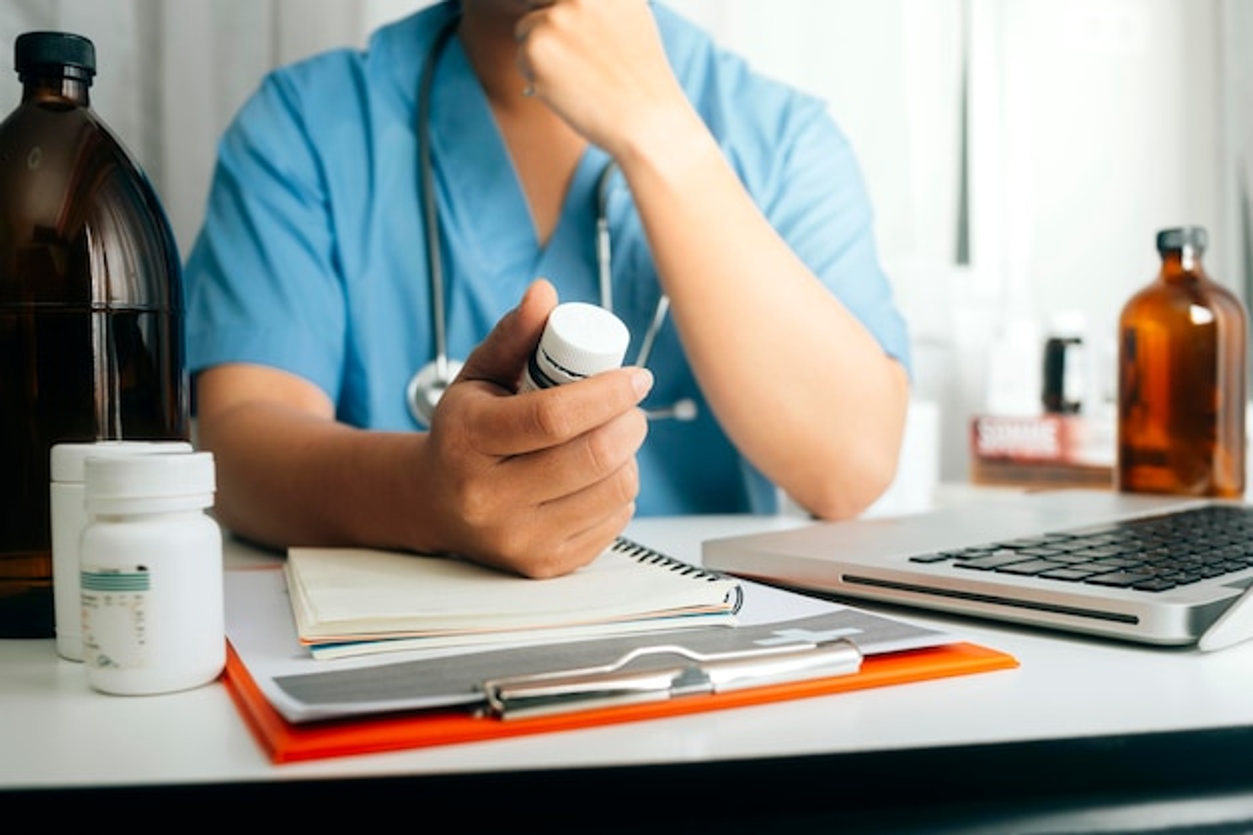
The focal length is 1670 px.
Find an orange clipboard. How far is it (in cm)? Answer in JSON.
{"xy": [493, 727], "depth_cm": 49.2}
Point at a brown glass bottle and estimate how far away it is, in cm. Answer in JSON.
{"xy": [1181, 379], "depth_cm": 92.0}
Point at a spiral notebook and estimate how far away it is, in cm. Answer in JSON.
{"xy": [491, 597], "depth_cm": 59.0}
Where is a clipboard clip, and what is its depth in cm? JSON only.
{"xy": [667, 675], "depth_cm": 51.3}
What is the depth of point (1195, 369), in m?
0.916
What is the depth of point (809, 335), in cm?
82.2
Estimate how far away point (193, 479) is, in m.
0.525
